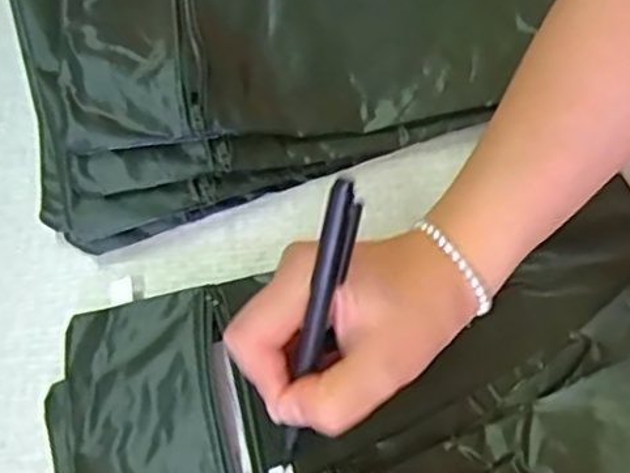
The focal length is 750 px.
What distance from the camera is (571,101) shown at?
0.311 meters

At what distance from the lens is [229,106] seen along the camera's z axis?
401mm

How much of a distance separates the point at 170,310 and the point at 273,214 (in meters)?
0.072

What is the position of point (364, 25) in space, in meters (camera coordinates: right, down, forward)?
(0.029, -0.125, 0.430)

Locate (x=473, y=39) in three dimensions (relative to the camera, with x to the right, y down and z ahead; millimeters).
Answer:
(91, -113, 414)

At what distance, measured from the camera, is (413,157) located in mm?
407

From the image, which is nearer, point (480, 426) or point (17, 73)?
point (480, 426)

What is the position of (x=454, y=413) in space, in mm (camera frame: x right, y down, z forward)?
(65, 80, 353)

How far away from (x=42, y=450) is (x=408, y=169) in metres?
0.219

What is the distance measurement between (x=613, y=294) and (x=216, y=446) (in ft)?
0.657

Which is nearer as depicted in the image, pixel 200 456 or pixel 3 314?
pixel 200 456

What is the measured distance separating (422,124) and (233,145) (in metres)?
0.102

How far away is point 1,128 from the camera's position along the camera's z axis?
0.432 metres

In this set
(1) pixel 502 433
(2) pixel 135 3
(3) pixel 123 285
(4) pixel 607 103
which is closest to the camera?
(4) pixel 607 103

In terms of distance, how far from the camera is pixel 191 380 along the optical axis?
1.154 ft

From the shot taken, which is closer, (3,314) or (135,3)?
(3,314)

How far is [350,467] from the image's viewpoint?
34.5 cm

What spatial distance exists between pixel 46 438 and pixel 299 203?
0.159 m

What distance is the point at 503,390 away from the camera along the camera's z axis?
35.8cm

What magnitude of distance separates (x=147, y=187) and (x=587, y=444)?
242 mm

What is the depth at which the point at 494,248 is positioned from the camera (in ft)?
1.074

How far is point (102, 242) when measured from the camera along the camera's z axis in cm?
39.0

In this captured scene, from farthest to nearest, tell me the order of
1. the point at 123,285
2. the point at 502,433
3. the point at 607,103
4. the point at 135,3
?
the point at 135,3
the point at 123,285
the point at 502,433
the point at 607,103
